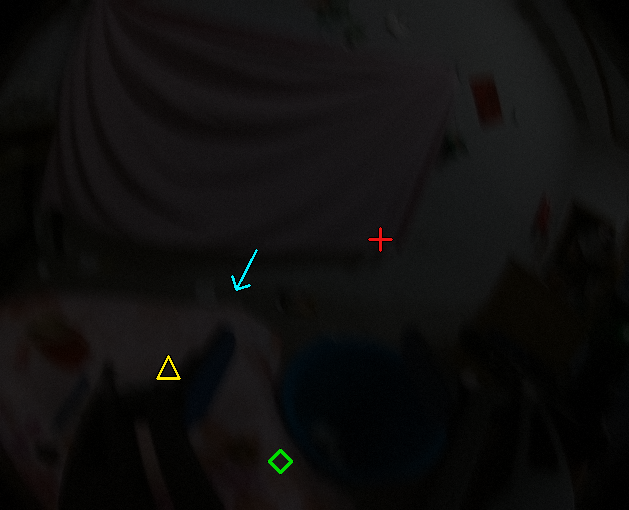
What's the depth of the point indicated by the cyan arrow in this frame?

117.1 cm

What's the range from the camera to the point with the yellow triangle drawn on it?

21.0 cm

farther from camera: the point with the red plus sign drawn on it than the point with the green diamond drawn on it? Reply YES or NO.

YES

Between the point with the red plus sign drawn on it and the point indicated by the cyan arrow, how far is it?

76.3 cm

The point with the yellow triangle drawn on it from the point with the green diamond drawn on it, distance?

15.2 cm

